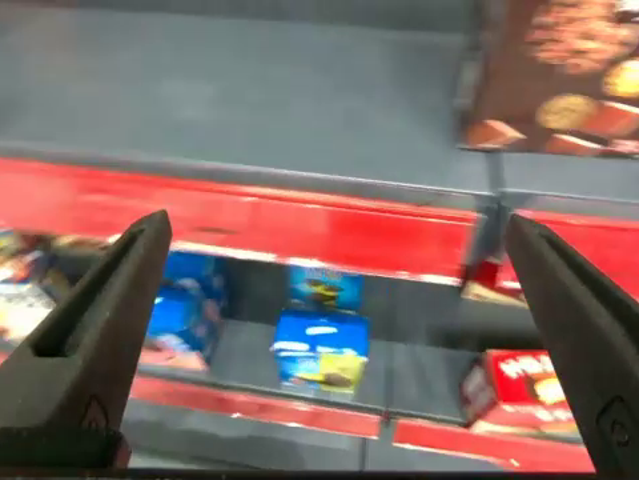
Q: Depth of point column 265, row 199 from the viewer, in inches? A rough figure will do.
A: About 8 in from the camera.
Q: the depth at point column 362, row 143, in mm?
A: 227 mm, roughly.
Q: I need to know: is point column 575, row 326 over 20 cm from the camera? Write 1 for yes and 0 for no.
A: 0
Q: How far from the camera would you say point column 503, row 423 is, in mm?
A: 477 mm or so.
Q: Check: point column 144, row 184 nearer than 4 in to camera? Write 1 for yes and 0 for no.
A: 0
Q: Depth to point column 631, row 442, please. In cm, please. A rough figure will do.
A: The depth is 7 cm.
